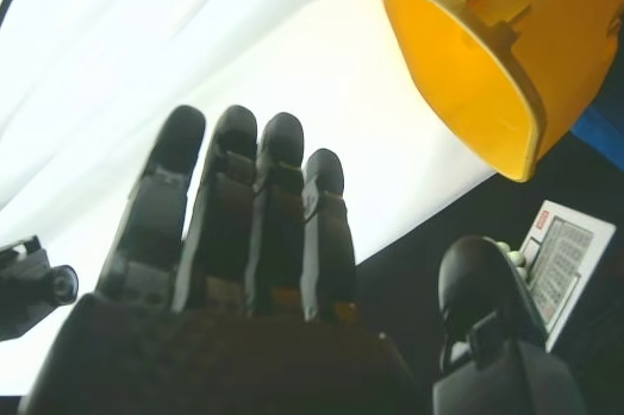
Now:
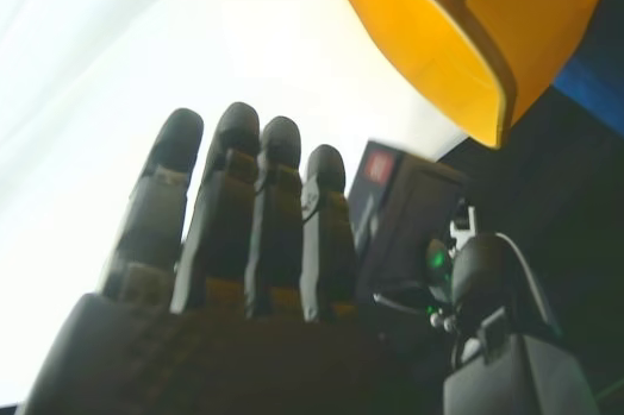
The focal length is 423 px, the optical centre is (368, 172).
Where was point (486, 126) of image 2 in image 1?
[514, 160]
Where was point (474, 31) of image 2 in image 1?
[517, 72]
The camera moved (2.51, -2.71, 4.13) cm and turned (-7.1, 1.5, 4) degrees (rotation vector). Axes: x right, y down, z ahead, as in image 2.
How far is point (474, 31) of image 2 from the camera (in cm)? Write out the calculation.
Match in image 1: (517, 72)
Lens distortion: small
With the camera's turn undone = (517, 72) rotated by (7.1, -1.5, -4) degrees = (501, 6)
Parallax in x = 501 - 474 = 27 px
Pixels from centre = 501 - 368 = 133 px
Depth = (focal length · move right - pixels from centre · move ahead) / parallax = (423 · 2.51 - 133 · 4.13) / 27 = (1061.73 - 549.29) / 27 = 512.44 / 27 = 19.0 cm
